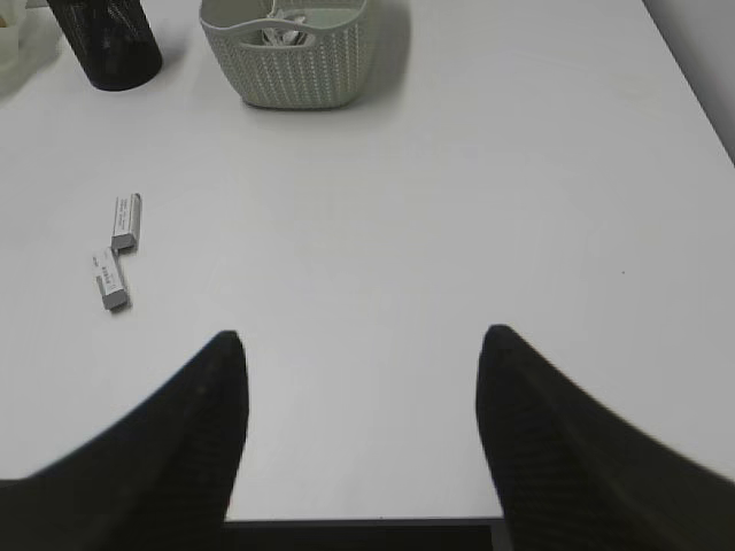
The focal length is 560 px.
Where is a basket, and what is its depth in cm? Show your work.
Pixel: (319, 74)
Endpoints: (215, 54), (372, 54)
Size in pixels = 372 - 215 = 157 px
Actual size ≈ 13.8 cm
Distance from the camera = focal length * actual size / size in pixels = 560 * 13.8 / 157 = 49.2 cm
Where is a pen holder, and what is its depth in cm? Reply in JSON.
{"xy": [108, 33], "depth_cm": 54.2}
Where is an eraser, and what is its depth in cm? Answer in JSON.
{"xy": [126, 230], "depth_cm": 44.1}
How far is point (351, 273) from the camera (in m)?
0.41
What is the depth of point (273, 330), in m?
0.39
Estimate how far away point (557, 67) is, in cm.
53.8
